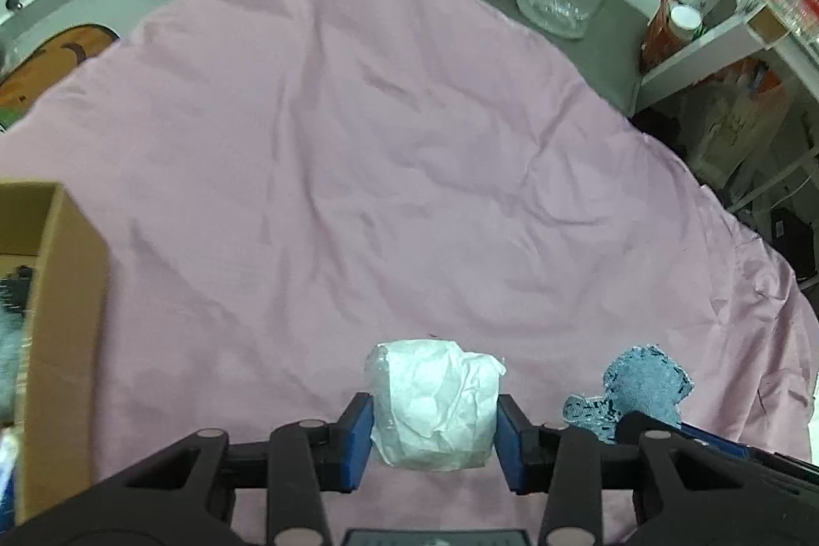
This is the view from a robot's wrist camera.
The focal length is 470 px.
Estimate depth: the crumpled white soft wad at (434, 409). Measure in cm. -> 13.4 cm
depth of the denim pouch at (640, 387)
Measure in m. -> 0.197 m
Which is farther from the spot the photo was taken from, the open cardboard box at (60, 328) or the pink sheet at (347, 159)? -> the pink sheet
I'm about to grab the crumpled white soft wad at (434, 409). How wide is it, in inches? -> 1.4 in
